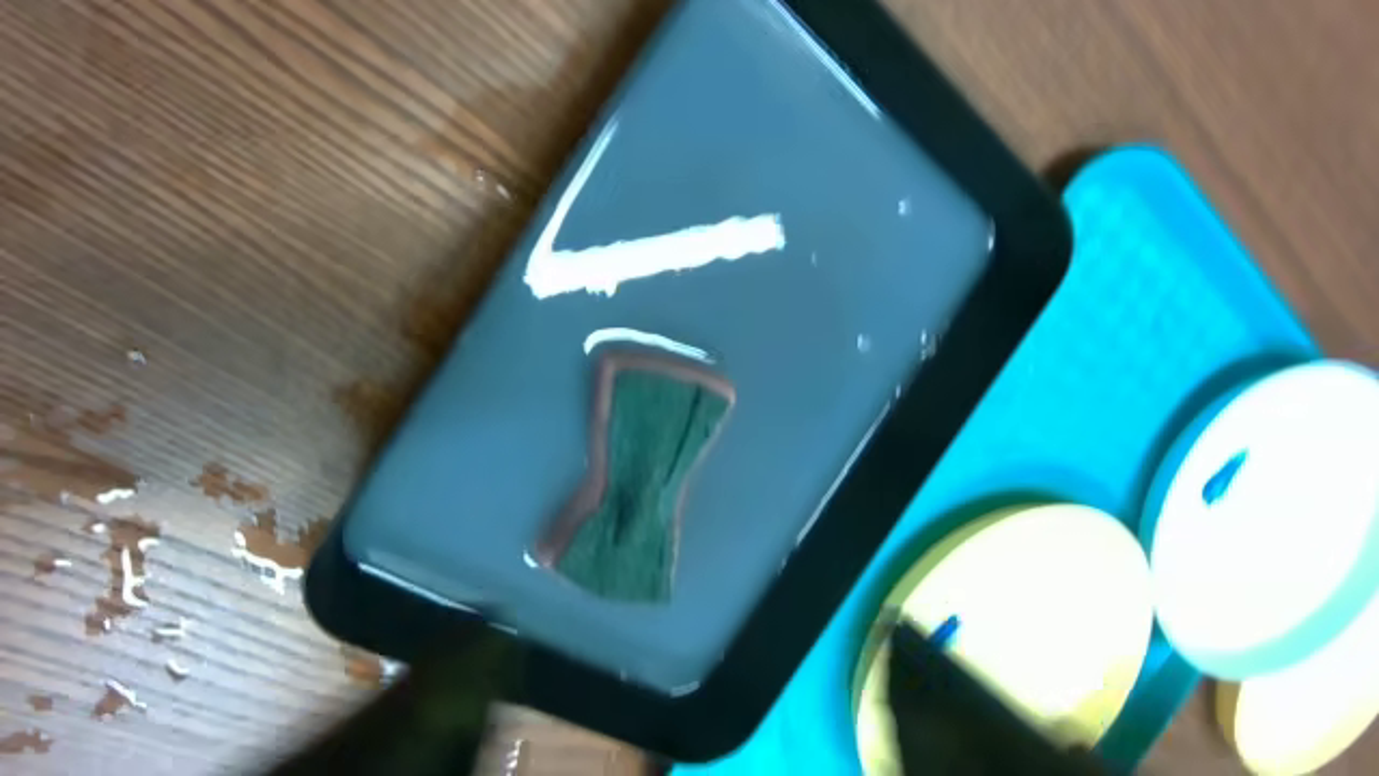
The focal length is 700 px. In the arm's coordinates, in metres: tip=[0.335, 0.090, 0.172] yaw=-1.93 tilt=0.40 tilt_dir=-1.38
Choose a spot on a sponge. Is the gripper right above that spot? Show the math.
Sponge: at (636, 486)
Where the gripper would land: (529, 368)
Offset right in the picture ~ 0.035 m
Offset up in the picture ~ -0.043 m
Picture right, in the arm's axes = (cos(yaw), sin(yaw)) = (cos(-1.93), sin(-1.93)) = (-0.352, -0.936)
Picture up, in the arm's axes = (-sin(yaw), cos(yaw)) = (0.936, -0.352)
Move = offset right * picture right + offset up * picture up = 0.035 * (-0.352, -0.936) + (-0.043) * (0.936, -0.352) = (-0.053, -0.018) m
Target = tip + move = (0.335, 0.090) + (-0.053, -0.018) = (0.282, 0.072) m
Distance to move = sqrt((-0.053)**2 + (-0.018)**2) = 0.056 m
Lined up (within 0.02 m)? 0.056 >= 0.02, so no
